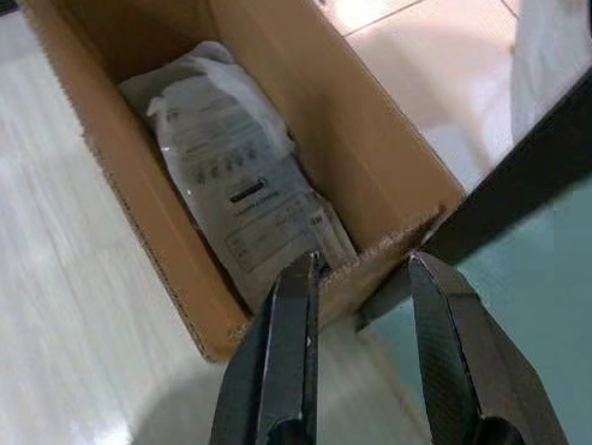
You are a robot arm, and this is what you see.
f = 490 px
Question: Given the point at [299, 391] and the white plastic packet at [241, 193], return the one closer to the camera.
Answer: point at [299, 391]

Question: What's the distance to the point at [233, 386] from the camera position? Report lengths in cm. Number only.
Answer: 7.5

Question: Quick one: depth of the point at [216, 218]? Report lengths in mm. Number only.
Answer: 629

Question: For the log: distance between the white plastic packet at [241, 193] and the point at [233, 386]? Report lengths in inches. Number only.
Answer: 22.8

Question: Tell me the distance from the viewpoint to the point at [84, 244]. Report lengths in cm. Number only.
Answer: 75.5

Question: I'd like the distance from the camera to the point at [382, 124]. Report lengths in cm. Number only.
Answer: 38.8

